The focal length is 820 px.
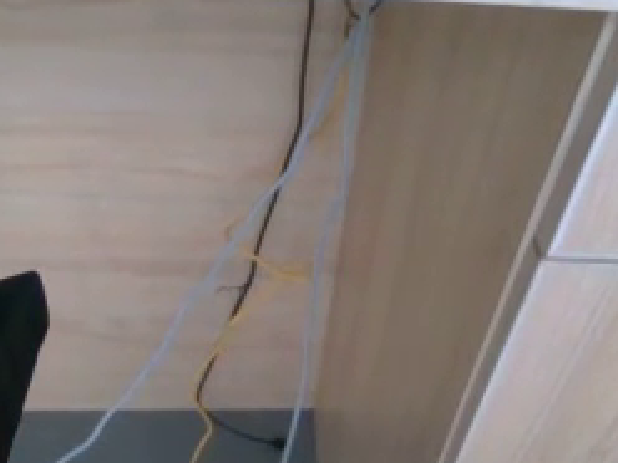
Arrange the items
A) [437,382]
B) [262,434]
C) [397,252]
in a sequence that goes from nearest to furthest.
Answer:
[437,382] → [397,252] → [262,434]

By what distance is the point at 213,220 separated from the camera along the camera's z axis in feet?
3.356

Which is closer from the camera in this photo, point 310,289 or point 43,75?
point 43,75

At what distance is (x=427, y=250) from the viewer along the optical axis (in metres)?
0.612

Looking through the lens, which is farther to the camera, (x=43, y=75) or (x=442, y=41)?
(x=43, y=75)

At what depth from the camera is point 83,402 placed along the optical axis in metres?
1.248

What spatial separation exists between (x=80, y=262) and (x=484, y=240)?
27.51 inches

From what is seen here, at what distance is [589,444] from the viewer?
51.6 centimetres

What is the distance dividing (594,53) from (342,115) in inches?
22.62

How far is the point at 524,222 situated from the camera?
0.415 metres

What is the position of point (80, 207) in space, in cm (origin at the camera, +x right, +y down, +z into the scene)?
(-26.6, -2.6, 100.1)

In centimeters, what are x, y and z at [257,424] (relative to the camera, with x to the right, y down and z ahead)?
(-7.4, 29.3, 124.8)

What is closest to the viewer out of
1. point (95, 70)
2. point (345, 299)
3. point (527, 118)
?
point (527, 118)

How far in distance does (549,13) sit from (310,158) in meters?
0.571

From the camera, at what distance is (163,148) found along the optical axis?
0.950 m

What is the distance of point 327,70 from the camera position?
884 millimetres

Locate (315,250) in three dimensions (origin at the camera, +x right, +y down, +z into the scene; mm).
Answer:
(10, 25, 1054)

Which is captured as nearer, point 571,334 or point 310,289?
point 571,334

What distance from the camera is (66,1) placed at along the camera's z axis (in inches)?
32.95

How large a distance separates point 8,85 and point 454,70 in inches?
20.65

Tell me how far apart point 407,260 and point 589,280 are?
27.2 centimetres

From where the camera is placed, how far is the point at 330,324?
1.098 meters

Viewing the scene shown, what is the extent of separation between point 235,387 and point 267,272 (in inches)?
9.75
